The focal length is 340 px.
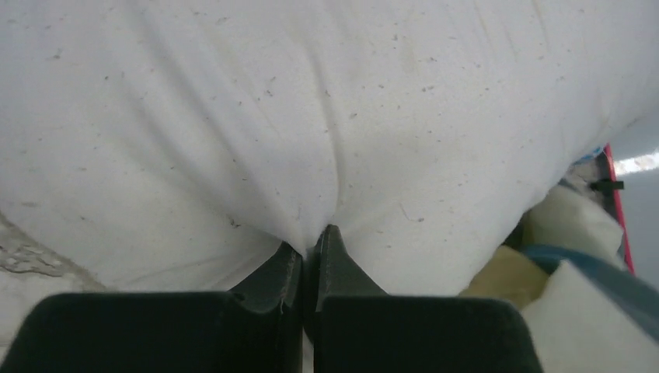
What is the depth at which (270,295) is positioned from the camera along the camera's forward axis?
0.243ft

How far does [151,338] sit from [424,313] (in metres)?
0.026

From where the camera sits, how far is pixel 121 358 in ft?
0.096

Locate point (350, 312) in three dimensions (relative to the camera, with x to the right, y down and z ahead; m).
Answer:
(0.002, 0.012, 0.032)

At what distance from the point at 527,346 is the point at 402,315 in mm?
12

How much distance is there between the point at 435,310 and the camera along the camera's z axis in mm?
33

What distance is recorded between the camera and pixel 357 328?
0.031 meters

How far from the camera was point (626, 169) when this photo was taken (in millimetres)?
478

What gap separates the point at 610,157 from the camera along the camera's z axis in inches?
19.14

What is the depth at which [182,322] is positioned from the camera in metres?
0.031

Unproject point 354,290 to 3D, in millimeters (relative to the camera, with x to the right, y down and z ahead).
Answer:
(5, 23, 78)

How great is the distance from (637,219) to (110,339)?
0.639 m

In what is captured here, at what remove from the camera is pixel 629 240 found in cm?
47.7

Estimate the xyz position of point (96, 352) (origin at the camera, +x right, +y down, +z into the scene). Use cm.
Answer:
(-2.1, 1.4, 3.0)

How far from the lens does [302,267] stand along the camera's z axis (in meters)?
0.098
